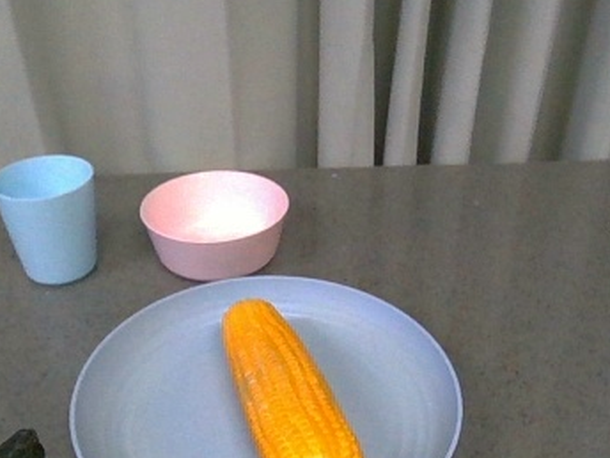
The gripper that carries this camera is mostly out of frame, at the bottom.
forward distance from fingertips along the approach axis to the corn near (307,446): 19 centimeters
the plate near (158,428) separation from fingertips: 33 centimeters
